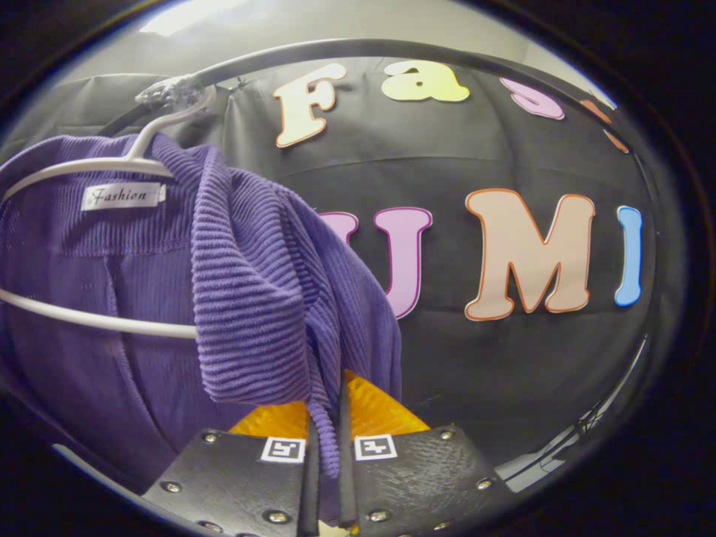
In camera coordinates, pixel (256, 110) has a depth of 621 mm.
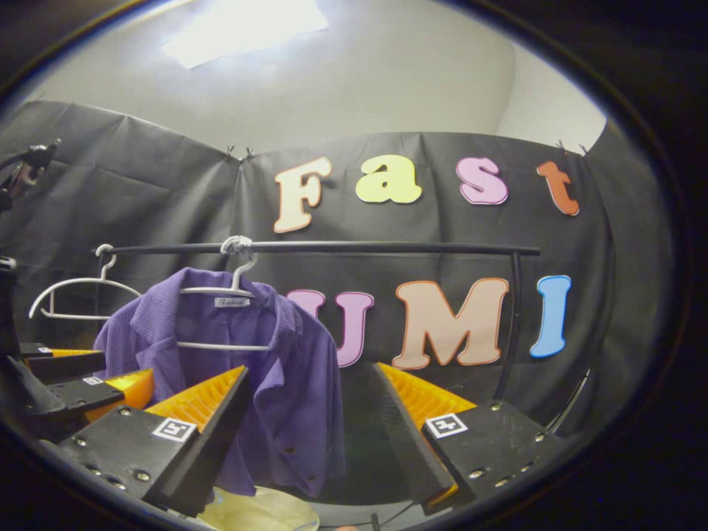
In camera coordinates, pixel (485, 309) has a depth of 622 mm.
